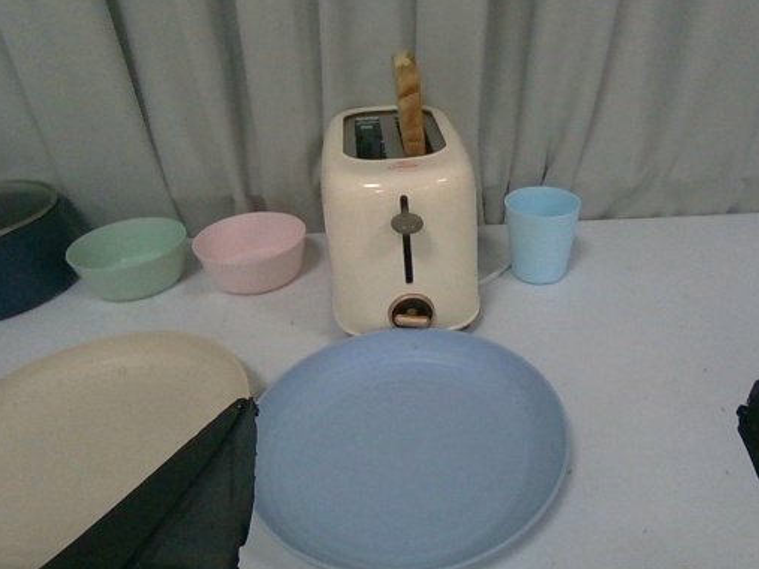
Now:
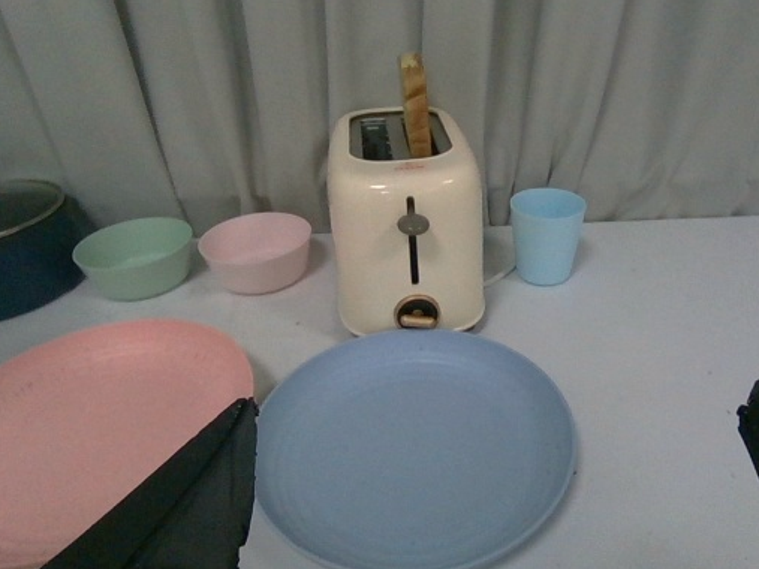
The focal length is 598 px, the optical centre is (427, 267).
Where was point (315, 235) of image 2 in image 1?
[309, 234]
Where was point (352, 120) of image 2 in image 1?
[346, 119]
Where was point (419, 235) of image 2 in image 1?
[413, 234]
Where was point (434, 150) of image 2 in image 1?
[428, 148]
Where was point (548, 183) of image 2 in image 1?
[543, 181]
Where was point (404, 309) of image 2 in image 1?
[399, 308]
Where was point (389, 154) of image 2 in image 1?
[383, 153]
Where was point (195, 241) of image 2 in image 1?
[189, 241]
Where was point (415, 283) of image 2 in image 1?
[409, 282]
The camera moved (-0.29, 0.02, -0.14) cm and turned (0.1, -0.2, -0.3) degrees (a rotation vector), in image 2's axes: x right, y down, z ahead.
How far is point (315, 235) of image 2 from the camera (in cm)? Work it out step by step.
Match in image 1: (309, 234)
Lens distortion: small
With the camera's turn undone = (309, 234) rotated by (-0.1, 0.2, 0.3) degrees = (311, 234)
Disparity in x = 311 - 315 = -4 px, too small to triangulate
Depth ~ 73.0 cm
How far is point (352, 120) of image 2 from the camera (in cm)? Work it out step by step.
Match in image 1: (346, 119)
Lens distortion: small
With the camera's turn undone = (346, 119) rotated by (-0.1, 0.2, 0.3) degrees = (349, 120)
Disparity in x = 349 - 352 = -3 px, too small to triangulate
Depth ~ 61.3 cm
